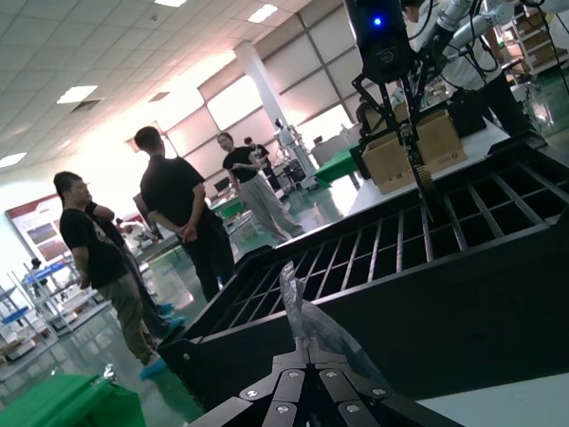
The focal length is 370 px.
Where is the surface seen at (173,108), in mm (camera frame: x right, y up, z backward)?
(-2276, 2140, -7541)

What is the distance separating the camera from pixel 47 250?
647.6cm

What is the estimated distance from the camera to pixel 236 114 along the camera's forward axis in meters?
7.270

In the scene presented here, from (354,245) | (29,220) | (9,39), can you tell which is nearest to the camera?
(354,245)

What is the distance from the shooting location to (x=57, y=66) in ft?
15.474

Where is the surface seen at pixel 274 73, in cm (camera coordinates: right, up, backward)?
(-19.3, 270.2, -715.3)

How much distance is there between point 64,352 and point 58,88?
11.922 feet

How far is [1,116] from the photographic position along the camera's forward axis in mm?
5100

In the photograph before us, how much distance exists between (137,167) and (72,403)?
6.413 metres

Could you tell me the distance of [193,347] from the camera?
0.494 m

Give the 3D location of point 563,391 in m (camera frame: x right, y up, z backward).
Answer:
(0.250, -0.159, -0.334)

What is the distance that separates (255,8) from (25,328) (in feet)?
20.383

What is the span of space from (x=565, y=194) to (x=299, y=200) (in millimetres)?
6003

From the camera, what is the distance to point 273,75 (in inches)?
282.28

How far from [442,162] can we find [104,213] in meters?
2.465

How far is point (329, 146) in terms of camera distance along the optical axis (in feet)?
21.856

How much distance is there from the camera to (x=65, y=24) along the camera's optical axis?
403.5cm

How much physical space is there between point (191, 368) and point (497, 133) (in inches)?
52.31

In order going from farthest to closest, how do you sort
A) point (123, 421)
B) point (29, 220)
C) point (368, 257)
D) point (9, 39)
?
1. point (29, 220)
2. point (9, 39)
3. point (123, 421)
4. point (368, 257)

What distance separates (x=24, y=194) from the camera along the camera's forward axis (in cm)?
639.7

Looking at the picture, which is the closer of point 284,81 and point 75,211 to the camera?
point 75,211

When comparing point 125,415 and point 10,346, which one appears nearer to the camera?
point 125,415

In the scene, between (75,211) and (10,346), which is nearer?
(75,211)
